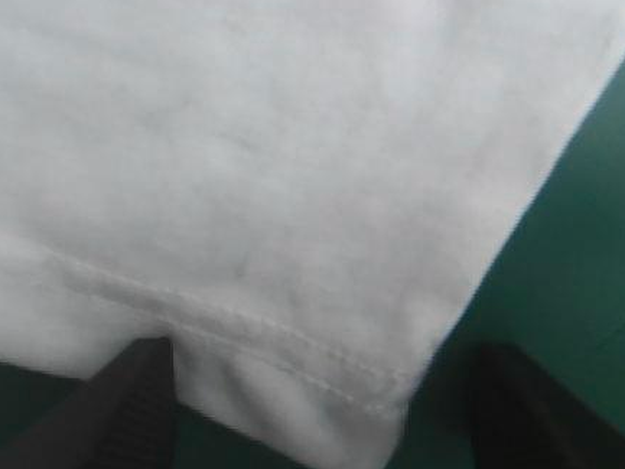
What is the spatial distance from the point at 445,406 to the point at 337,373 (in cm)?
2.0

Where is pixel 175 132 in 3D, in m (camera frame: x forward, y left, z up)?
(0.105, 0.020, 0.015)

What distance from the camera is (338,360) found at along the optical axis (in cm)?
11.9

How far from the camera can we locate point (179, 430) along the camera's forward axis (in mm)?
129

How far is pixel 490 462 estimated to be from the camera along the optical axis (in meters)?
0.114

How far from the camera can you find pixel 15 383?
0.131 metres

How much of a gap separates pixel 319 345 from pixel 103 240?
3.9 centimetres

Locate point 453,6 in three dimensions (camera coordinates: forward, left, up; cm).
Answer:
(9.3, -1.9, 3.0)

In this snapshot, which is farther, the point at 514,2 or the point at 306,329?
the point at 306,329

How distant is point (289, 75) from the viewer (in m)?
0.100

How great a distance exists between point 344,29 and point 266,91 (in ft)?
0.047

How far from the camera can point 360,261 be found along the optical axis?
112 millimetres

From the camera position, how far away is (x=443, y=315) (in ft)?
0.376

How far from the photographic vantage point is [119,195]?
0.364ft
